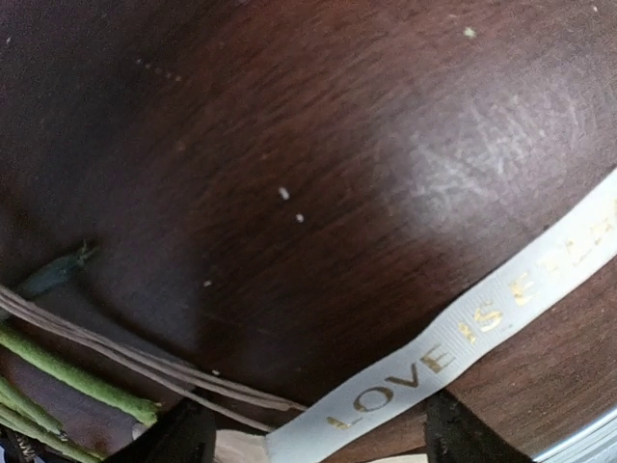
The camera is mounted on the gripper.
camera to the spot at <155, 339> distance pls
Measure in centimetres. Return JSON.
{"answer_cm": 8.1}
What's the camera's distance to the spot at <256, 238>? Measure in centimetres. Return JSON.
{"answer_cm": 6.6}
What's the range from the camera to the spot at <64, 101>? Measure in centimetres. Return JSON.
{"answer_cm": 5.1}
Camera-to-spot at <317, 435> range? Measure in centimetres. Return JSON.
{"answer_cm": 9.7}
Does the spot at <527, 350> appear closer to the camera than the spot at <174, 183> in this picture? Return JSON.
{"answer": false}
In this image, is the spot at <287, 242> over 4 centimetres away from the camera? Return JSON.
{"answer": true}
